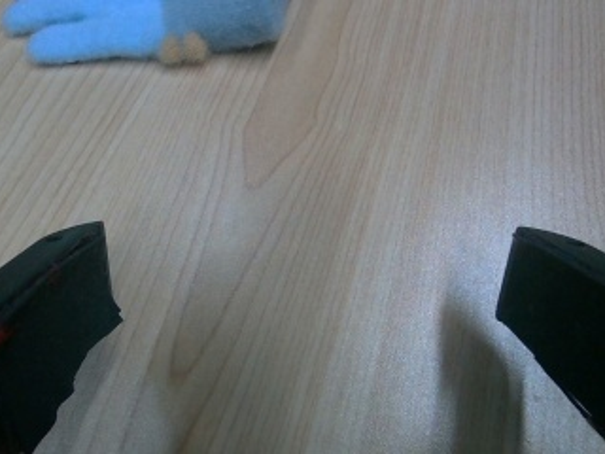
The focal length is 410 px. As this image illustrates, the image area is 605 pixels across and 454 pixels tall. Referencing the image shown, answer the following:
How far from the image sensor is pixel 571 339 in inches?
2.94

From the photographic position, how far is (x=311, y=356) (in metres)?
0.10

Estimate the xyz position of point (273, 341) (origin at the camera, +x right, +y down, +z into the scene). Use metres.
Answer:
(-0.008, 0.030, 0.106)

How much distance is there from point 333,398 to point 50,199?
0.11 metres

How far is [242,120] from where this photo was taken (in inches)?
5.60

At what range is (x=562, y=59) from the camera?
5.96 inches

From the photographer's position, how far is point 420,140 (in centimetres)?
13.6

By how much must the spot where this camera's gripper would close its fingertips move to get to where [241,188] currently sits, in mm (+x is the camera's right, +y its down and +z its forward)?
(-19, -20, 15)

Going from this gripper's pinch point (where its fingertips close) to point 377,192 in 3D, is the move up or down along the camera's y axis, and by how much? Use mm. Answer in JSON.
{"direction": "up", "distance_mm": 18}

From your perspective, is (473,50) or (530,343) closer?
(530,343)

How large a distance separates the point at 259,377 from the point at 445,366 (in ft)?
0.15

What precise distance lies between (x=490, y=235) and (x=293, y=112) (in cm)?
7.4

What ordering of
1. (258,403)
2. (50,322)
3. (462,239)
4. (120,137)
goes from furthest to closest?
(120,137) > (462,239) > (258,403) > (50,322)

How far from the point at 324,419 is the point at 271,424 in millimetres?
13

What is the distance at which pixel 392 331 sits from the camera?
10.7 cm

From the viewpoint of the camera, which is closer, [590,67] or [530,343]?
[530,343]

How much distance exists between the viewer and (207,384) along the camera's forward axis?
101 millimetres

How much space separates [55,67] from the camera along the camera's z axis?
0.16 metres

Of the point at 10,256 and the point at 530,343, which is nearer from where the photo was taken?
the point at 530,343

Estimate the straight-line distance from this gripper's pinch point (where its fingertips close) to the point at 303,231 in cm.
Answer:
1.0

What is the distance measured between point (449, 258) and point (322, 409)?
0.174 ft

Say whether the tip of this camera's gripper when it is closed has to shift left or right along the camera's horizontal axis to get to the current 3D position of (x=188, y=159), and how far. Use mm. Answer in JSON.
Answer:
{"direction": "left", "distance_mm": 38}

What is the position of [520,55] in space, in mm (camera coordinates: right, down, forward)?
(77, -61, 153)

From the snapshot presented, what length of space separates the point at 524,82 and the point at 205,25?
114mm

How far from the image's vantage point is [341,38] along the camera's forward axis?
16.0cm

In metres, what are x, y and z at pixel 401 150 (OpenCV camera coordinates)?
(0.031, -0.024, 0.134)

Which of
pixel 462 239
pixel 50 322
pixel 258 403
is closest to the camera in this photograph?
pixel 50 322
